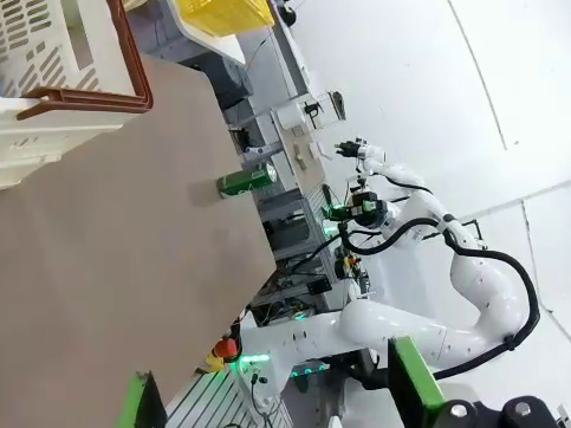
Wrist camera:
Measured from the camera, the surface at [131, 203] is 644 mm away.
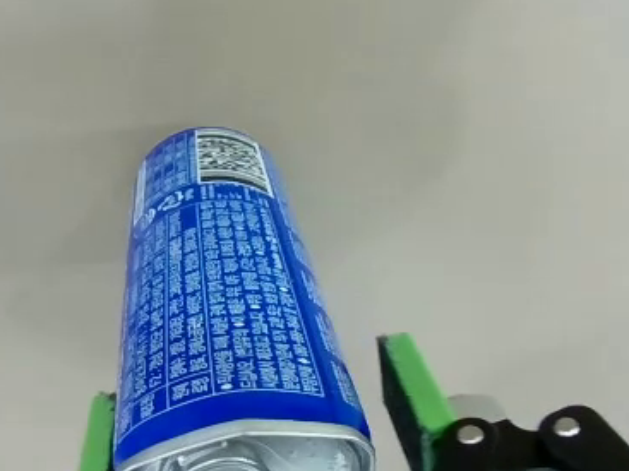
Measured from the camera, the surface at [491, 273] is 275 mm away.
